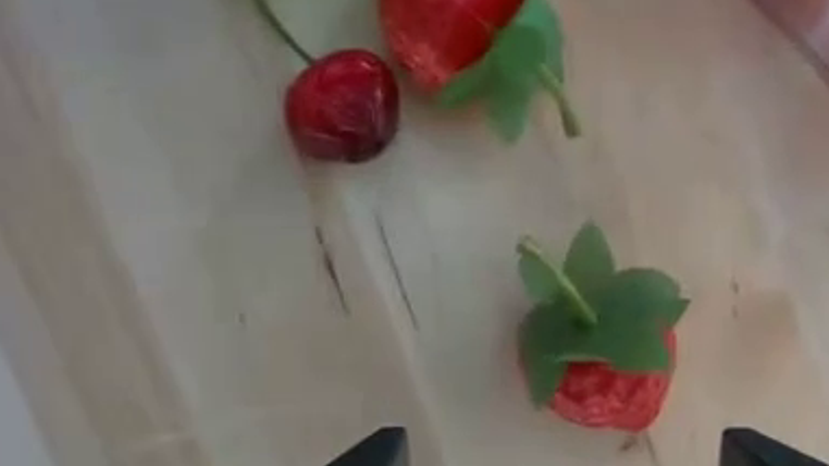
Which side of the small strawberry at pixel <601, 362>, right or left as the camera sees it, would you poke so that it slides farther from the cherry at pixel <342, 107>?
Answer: left
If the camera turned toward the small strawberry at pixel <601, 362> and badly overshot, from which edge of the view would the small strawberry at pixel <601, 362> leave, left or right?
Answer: left
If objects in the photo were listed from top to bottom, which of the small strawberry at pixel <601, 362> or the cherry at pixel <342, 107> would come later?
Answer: the small strawberry
